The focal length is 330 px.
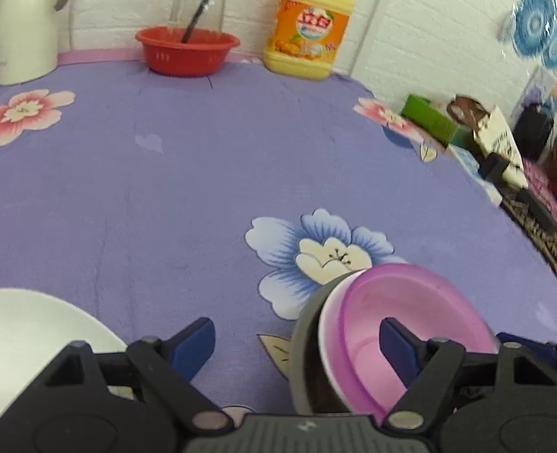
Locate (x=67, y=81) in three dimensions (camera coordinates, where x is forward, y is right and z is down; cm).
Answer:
(42.2, -34.5, -23.5)

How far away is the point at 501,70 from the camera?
0.907 metres

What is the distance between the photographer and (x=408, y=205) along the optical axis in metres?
0.357

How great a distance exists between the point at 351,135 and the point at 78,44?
573 millimetres

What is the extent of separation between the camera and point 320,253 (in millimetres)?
267

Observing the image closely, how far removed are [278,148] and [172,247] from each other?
0.194 meters

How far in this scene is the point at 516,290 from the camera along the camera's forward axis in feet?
0.962

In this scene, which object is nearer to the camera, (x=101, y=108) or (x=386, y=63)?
(x=101, y=108)

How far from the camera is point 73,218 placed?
9.08 inches

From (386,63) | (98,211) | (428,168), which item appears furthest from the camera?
(386,63)

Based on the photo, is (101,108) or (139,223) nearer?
(139,223)

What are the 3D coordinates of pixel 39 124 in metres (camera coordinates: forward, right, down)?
(0.316, -0.295, -0.126)

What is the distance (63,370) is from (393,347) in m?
0.118

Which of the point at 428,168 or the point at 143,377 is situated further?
the point at 428,168

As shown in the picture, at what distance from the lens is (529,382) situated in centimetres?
6.7

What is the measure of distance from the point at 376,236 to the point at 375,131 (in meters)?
0.254

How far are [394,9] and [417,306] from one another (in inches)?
31.69

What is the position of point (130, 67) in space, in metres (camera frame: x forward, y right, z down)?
(0.505, -0.268, -0.283)

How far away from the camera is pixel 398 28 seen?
720mm

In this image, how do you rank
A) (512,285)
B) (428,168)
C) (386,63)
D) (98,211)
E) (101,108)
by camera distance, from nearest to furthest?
(98,211)
(512,285)
(101,108)
(428,168)
(386,63)

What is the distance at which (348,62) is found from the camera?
763 millimetres

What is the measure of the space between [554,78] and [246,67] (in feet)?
4.523

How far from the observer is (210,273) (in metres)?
0.227
